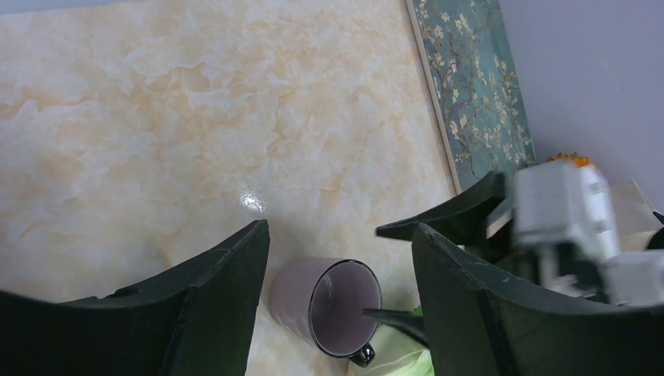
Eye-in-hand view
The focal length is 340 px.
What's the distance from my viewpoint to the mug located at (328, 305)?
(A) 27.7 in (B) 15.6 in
B
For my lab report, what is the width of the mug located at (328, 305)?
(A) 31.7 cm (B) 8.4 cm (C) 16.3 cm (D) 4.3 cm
B
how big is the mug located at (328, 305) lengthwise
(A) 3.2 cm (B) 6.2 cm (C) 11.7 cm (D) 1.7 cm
C
